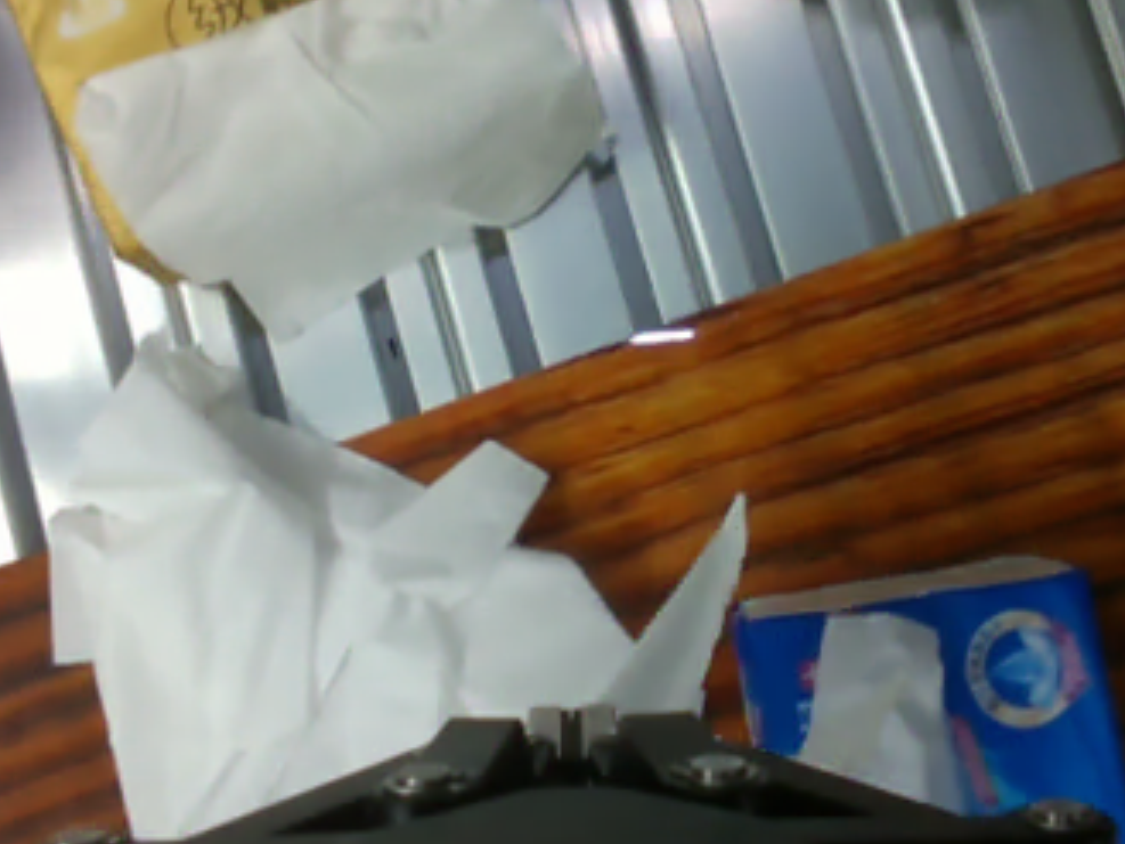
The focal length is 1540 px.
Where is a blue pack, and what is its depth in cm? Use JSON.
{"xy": [1034, 729], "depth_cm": 41.1}
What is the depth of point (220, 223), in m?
0.428
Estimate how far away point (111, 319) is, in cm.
47.8
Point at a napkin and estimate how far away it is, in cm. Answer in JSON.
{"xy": [377, 121], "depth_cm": 42.4}
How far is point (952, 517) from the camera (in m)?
0.466
